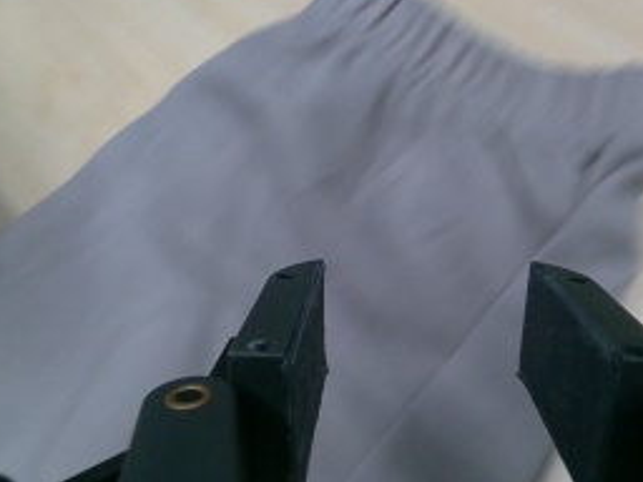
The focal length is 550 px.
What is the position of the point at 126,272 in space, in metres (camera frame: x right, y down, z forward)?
(-0.063, 0.010, 0.184)

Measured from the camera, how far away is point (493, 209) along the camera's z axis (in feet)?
0.598

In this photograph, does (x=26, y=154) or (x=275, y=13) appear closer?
(x=26, y=154)

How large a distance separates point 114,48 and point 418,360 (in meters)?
0.189

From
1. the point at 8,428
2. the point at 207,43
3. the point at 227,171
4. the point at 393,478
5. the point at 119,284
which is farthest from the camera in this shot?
the point at 207,43

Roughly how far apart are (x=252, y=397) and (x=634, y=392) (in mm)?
49

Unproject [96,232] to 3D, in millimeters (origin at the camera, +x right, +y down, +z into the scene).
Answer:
(-76, -3, 194)

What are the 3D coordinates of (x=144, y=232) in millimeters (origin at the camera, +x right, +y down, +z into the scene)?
(-59, -3, 192)

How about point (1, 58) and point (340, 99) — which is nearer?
point (340, 99)

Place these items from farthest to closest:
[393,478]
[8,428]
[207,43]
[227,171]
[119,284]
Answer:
1. [207,43]
2. [227,171]
3. [119,284]
4. [8,428]
5. [393,478]

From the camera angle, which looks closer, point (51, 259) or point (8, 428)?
point (8, 428)

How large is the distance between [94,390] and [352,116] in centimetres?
12.9

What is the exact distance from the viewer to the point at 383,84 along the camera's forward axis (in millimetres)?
219

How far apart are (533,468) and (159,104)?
0.187 m

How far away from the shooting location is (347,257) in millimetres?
182

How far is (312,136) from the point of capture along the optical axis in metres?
0.207

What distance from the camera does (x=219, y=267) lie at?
18.4 cm

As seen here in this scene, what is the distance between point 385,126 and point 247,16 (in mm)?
92

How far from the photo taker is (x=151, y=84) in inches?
9.18

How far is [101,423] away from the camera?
0.154 meters

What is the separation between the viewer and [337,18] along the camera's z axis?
24.5 cm

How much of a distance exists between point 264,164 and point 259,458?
143mm

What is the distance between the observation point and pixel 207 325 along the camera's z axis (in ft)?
0.572
